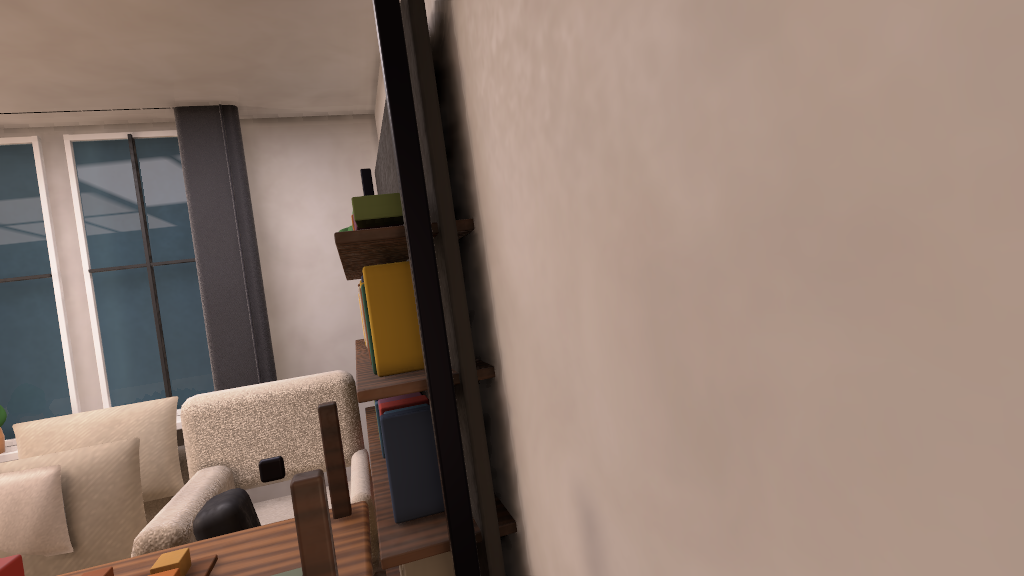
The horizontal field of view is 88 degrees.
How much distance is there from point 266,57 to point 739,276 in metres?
2.825

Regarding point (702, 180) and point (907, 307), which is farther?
point (702, 180)

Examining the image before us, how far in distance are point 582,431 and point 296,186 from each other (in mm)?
3161

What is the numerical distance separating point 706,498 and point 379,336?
1.020 m

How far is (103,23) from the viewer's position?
214.5 centimetres

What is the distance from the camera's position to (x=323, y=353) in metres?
3.462

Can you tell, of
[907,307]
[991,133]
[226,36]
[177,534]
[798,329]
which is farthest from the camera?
[226,36]

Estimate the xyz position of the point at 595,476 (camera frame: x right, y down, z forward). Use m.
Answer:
(0.125, 0.282, 0.791)

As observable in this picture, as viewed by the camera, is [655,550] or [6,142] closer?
[655,550]

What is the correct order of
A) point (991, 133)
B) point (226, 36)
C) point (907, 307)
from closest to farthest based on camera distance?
1. point (991, 133)
2. point (907, 307)
3. point (226, 36)

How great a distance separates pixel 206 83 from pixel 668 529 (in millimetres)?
3151

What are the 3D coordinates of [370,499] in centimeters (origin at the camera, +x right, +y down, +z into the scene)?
(-58.2, 87.0, 217.3)

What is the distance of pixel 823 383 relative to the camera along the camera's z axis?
37.4 cm

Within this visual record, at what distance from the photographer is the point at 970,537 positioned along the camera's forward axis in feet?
0.963

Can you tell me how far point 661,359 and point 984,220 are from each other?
1.096 ft

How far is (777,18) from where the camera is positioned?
369 millimetres

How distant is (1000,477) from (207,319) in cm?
343.5

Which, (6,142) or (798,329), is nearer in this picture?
(798,329)

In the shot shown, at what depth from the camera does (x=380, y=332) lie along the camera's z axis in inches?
54.67

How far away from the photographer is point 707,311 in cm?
48.6

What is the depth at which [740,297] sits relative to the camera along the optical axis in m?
0.442

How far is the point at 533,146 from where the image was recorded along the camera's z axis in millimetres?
848

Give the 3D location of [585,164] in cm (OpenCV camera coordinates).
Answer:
(9.5, -15.9, 68.1)
